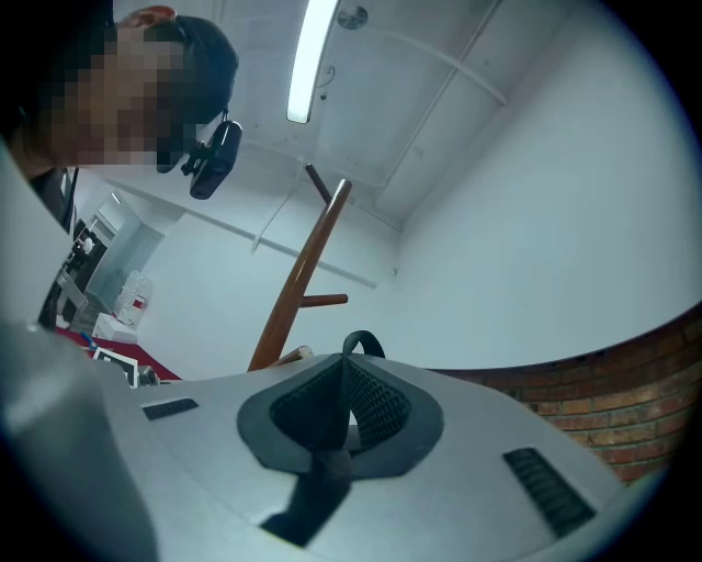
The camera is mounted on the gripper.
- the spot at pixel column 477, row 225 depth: 32.9in
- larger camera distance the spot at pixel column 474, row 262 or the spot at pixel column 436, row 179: The spot at pixel column 436, row 179
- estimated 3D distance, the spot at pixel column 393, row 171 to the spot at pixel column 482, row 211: 42.0in
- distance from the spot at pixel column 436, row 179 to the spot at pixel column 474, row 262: 45.1in
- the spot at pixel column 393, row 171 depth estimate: 61.0in
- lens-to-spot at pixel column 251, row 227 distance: 57.8in
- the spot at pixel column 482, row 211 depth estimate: 32.3in
